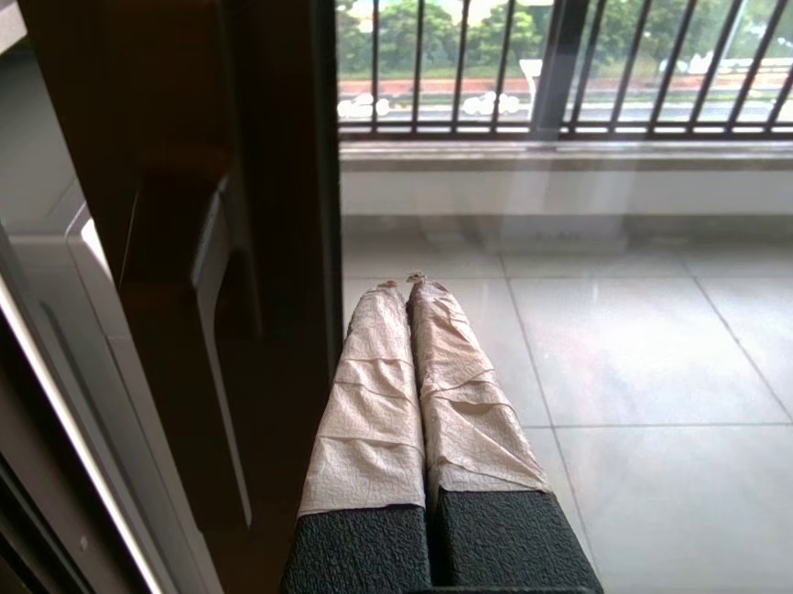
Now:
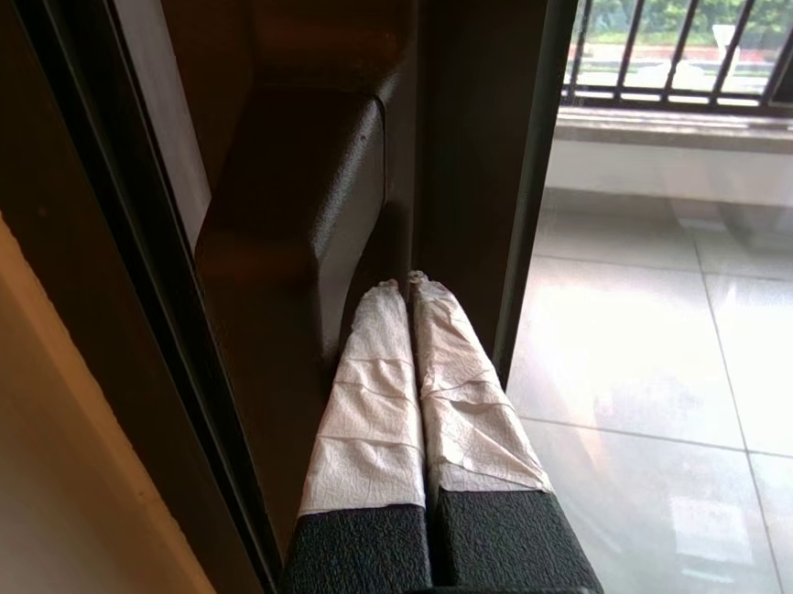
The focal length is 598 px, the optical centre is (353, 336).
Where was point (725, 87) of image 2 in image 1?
[499, 117]
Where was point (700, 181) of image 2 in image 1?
[494, 198]
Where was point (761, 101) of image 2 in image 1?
[531, 127]
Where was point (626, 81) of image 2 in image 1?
[421, 115]
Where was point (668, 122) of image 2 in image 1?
[460, 148]
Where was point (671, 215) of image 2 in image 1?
[474, 229]
